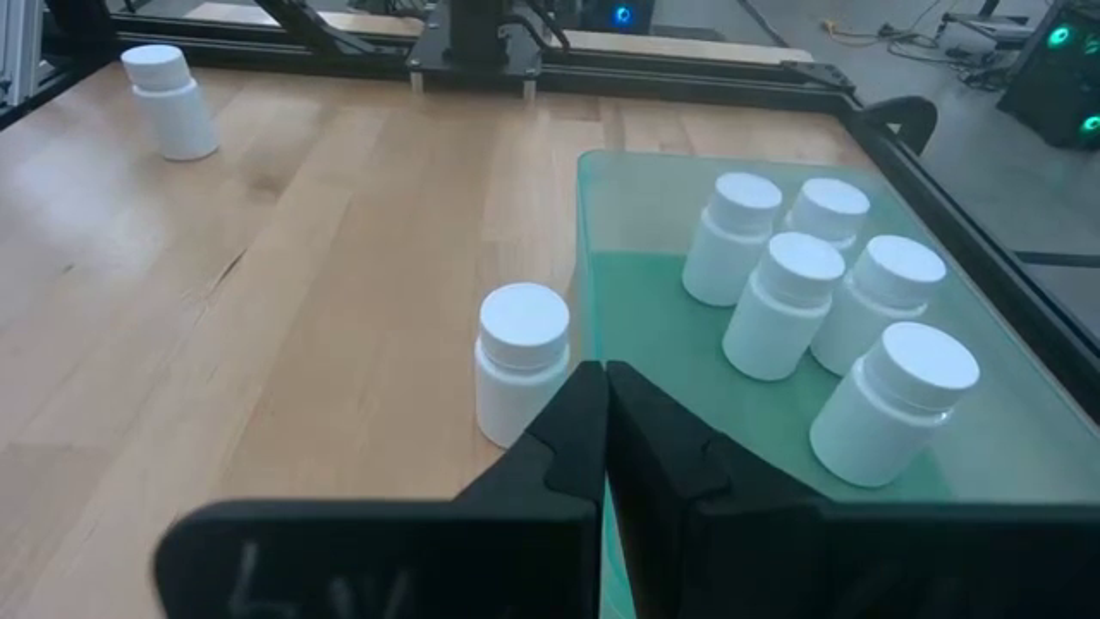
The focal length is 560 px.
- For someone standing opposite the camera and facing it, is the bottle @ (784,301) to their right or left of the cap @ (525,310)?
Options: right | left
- left
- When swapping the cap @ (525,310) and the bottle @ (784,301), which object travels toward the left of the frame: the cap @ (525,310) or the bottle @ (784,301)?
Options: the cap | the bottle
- the bottle
